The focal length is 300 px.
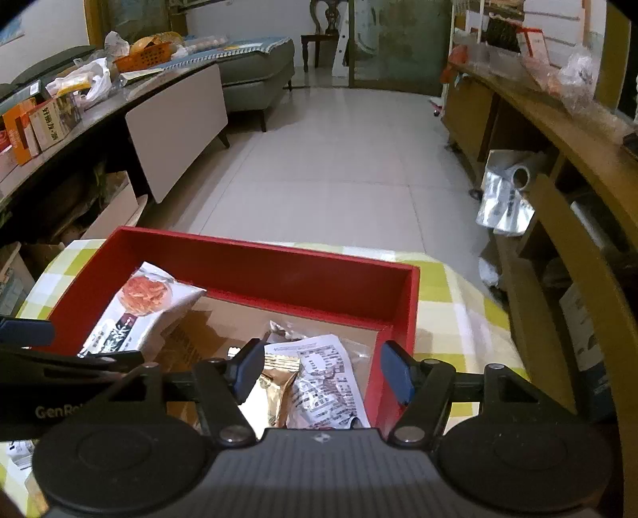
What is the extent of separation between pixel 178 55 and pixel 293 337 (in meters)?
1.555

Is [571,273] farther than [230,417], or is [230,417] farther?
[571,273]

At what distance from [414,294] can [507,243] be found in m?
0.472

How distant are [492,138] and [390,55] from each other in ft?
5.085

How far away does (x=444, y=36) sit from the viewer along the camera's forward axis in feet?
4.692

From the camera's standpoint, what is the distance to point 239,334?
0.239 metres

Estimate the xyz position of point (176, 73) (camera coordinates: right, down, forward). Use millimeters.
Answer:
(-476, -675, 717)

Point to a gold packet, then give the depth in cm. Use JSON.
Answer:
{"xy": [275, 383], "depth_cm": 18.2}

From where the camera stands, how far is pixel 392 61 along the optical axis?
1.678m

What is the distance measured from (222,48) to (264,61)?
0.243 meters

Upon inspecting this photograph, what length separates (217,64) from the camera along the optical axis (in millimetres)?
838

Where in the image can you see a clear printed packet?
(331, 383)

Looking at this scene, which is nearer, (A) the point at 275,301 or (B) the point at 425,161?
(A) the point at 275,301

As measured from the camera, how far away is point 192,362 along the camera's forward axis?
0.222 m

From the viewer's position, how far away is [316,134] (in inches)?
45.91

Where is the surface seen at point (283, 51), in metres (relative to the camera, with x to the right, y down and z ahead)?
(-0.187, -1.139, 1.162)

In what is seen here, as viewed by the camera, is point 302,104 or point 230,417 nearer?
point 230,417

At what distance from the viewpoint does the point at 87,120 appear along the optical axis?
1.431 feet

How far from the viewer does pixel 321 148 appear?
1.066 meters
